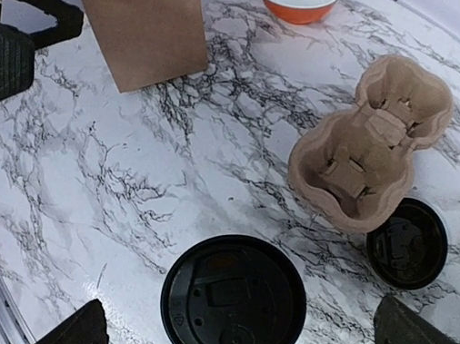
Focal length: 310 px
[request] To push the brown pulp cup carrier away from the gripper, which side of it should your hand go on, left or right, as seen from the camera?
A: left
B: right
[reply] A
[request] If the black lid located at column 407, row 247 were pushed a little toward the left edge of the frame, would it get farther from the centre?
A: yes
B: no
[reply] B
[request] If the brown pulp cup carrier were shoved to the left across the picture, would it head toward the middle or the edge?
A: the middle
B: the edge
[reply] A
